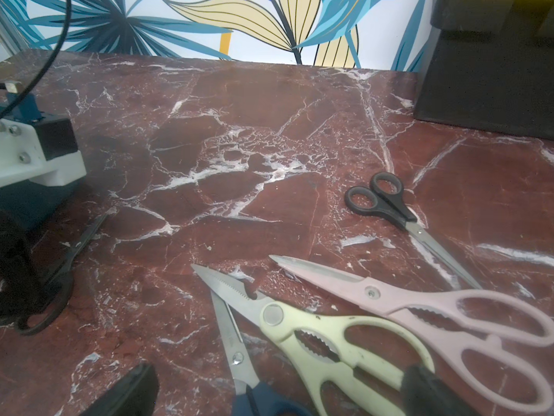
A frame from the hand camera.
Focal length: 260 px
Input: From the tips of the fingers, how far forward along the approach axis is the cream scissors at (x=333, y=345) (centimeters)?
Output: ~6.9 cm
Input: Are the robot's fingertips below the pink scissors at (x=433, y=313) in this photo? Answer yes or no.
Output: yes
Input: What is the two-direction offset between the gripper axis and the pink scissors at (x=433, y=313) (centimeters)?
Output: right by 12.0 cm; down by 5.7 cm
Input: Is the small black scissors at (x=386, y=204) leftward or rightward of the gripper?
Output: right
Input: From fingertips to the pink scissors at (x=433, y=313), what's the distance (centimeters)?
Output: ~16.2 cm
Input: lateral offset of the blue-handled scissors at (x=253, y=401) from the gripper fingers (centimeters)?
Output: left by 1.6 cm
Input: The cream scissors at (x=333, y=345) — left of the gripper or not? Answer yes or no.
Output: no
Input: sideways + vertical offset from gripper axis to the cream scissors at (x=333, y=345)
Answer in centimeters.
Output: right by 3.9 cm; down by 6.5 cm
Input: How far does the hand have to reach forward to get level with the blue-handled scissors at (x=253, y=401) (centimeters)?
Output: ~4.2 cm
